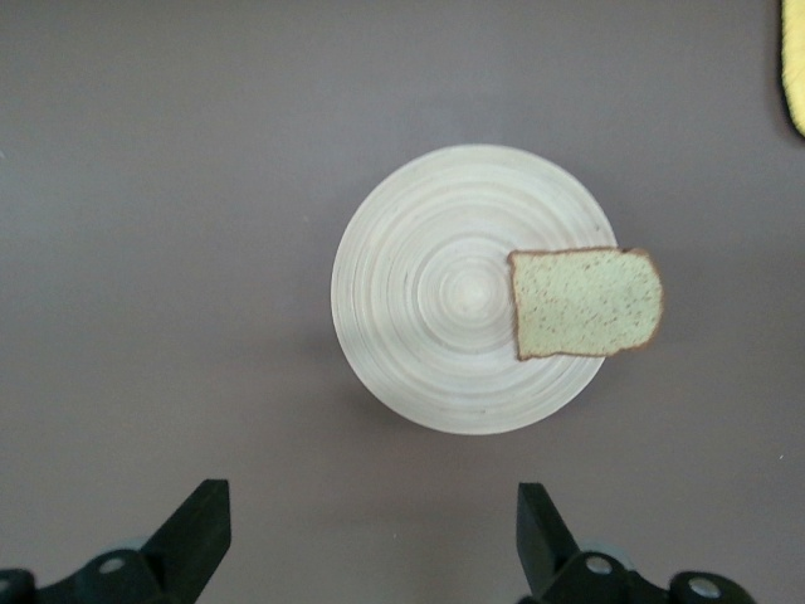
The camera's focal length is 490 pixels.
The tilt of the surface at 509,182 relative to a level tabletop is 20 deg.
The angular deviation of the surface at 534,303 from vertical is 71 deg.
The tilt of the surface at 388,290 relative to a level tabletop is 13 deg.
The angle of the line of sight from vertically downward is 9 deg.
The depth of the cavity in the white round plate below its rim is 2.8 centimeters.
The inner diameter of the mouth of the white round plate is 27.6 centimeters.
